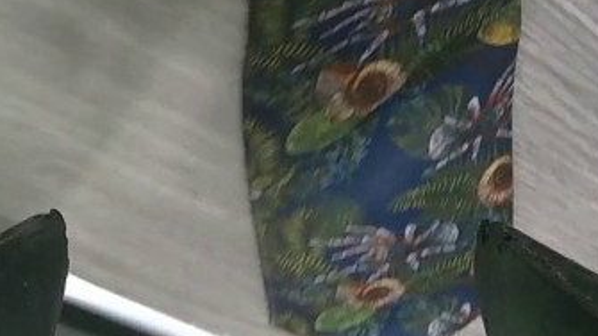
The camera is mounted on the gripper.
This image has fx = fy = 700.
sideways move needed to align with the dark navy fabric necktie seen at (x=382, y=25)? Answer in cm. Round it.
Right: 3 centimetres.
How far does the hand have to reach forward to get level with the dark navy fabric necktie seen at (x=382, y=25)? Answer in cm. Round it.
5 centimetres.
